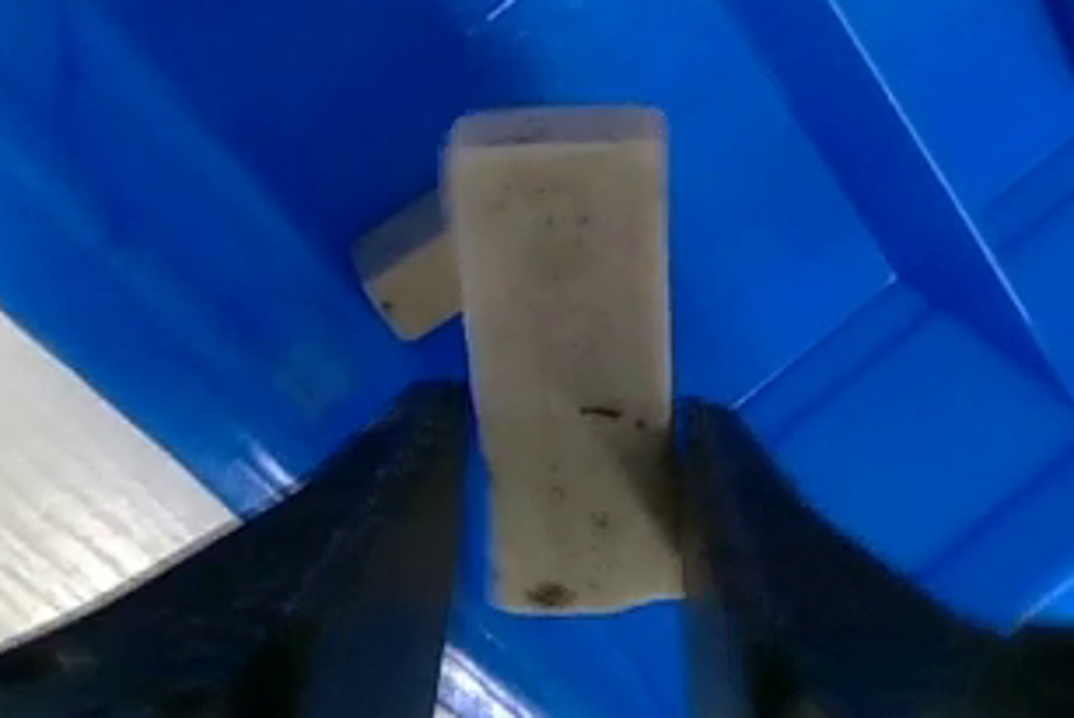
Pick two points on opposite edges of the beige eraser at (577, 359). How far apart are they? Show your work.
Actual size ≈ 1.9 cm
Opposite edges: (472, 363), (671, 357)
Size in pixels = √((671 − 472)² + (363 − 357)²) = 199 px
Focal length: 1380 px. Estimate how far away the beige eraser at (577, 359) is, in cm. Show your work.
Distance = focal length × actual size / size in pixels = 1380 × 1.9 / 199 = 13.2 cm
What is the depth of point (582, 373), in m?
0.134
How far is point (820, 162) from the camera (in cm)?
24.7
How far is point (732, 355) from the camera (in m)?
0.255
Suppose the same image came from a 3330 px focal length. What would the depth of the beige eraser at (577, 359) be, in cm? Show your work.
Distance = focal length × actual size / size in pixels = 3330 × 1.9 / 199 = 31.8 cm
